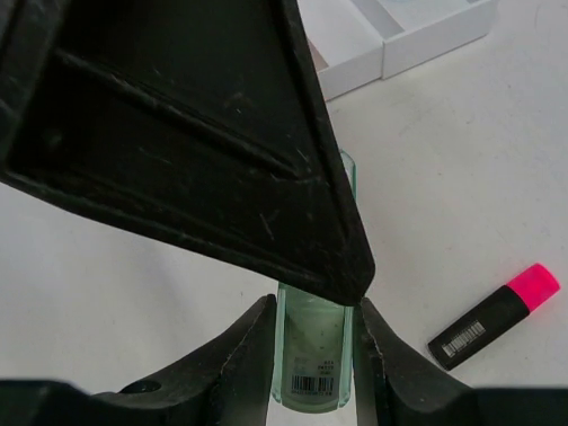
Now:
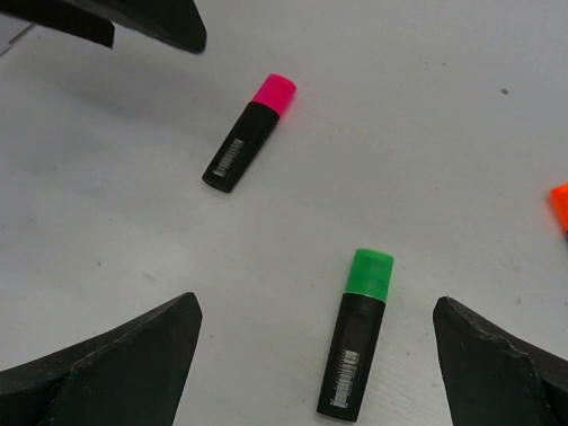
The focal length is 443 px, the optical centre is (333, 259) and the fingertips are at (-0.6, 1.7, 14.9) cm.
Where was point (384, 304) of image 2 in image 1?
out of view
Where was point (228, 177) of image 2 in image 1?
[453, 358]
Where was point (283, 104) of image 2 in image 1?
[538, 300]
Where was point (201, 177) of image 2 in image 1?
[428, 343]
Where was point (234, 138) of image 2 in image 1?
[476, 320]
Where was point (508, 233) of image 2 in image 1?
out of view
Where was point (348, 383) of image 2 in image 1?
out of view
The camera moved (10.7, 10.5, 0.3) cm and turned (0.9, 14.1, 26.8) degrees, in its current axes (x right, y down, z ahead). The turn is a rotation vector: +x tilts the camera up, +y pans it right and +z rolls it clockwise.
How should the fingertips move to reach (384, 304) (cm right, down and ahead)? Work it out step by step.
Match in image 1: out of view, so can't triangulate
Estimated depth ≈ 27.4 cm
Right of the camera = (x − centre x) × depth ÷ focal length = (384 − 333) × 27.4 ÷ 443 = 3.2 cm
Down from the camera = (y − centre y) × depth ÷ focal length = (304 − 259) × 27.4 ÷ 443 = 2.8 cm
Offset = (right, down, depth) − fingertips = (3.2, 2.8, 27.4) − (-0.6, 1.7, 14.9) = (3.8, 1.1, 12.5) cm
Between the fingers? no
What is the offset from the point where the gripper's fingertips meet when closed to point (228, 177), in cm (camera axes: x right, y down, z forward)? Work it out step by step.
Match in image 1: (453, 358)
Lens distortion: small
Without the rotation = (453, 358) rotated by (-0.9, -14.1, -26.8) degrees = (377, 323)
Parallax in x = 377 − 228 = 149 px
Pixels from centre = 377 − 333 = 44 px
Depth = (focal length × move right − pixels from centre × move ahead) ÷ parallax = (443 × 10.7 − 44 × 0.3) ÷ 149 = (4740.1 − 13.2) ÷ 149 = 4726.9 ÷ 149 = 31.7 cm
Right of the camera = (x − centre x) × depth ÷ focal length = (228 − 333) × 31.7 ÷ 443 = -7.5 cm
Down from the camera = (y − centre y) × depth ÷ focal length = (177 − 259) × 31.7 ÷ 443 = -5.9 cm
Offset = (right, down, depth) − fingertips = (-7.5, -5.9, 31.7) − (-0.6, 1.7, 14.9) = (-6.9, -7.6, 16.8) cm
Between the fingers? no
